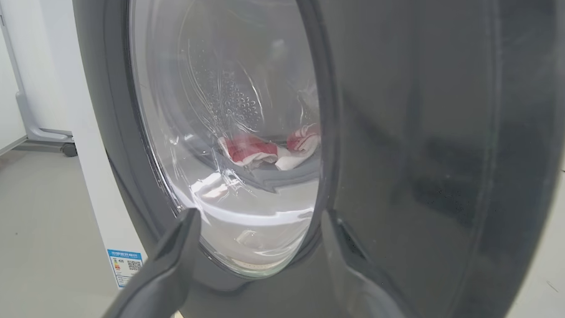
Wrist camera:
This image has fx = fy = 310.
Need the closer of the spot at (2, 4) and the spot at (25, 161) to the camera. the spot at (2, 4)
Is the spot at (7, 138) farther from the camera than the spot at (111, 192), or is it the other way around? the spot at (7, 138)
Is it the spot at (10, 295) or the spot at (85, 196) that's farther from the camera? the spot at (85, 196)
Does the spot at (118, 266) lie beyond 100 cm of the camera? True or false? false
